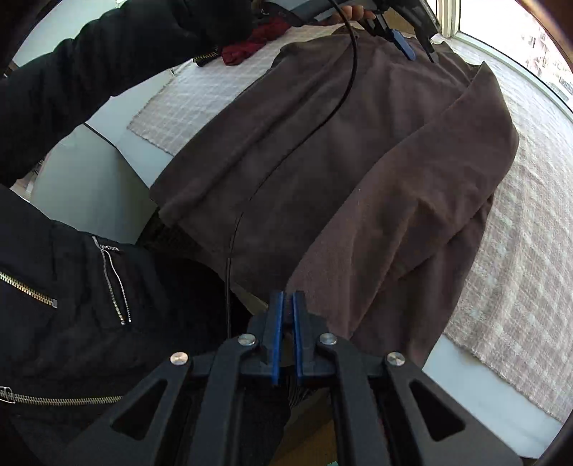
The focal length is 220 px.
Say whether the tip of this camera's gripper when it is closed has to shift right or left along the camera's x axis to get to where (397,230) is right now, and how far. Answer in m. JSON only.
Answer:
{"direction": "right", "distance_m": 0.088}

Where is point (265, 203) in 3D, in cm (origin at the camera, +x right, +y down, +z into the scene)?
(-2.2, -3.9, 22.9)

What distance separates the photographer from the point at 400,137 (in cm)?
20.2

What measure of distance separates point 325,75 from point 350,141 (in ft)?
0.504

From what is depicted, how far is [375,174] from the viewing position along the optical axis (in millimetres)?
166

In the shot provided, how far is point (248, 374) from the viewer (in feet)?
0.209

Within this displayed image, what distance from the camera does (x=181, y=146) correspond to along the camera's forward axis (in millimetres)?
350

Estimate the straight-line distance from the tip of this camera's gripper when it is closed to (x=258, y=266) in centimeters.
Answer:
8.7

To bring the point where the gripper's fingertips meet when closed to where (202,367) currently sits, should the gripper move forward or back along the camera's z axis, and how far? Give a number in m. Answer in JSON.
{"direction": "back", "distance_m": 0.064}

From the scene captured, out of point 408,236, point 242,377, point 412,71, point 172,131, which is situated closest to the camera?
point 242,377

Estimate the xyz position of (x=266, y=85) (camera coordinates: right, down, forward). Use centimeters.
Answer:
(-3.1, -24.6, 28.7)

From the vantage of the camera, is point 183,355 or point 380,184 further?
point 380,184

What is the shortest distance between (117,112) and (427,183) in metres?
0.823

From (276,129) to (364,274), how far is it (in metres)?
0.207

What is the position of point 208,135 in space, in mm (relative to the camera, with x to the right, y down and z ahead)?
(-112, -151, 281)

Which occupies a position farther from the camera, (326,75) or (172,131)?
(172,131)

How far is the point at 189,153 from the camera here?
0.282 metres

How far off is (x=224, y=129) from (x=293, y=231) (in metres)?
0.186

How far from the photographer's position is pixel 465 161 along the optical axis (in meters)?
0.174

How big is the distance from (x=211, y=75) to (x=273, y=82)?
0.293 m

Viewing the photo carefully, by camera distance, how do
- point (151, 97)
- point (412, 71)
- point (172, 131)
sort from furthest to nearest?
point (151, 97), point (172, 131), point (412, 71)

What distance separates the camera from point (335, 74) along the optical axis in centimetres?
25.8

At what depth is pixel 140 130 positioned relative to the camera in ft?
1.498

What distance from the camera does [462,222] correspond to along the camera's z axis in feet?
0.521

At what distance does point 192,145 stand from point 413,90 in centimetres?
33.3

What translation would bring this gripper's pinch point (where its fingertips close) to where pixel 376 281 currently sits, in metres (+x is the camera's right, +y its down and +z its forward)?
(0.069, -0.005, 0.029)
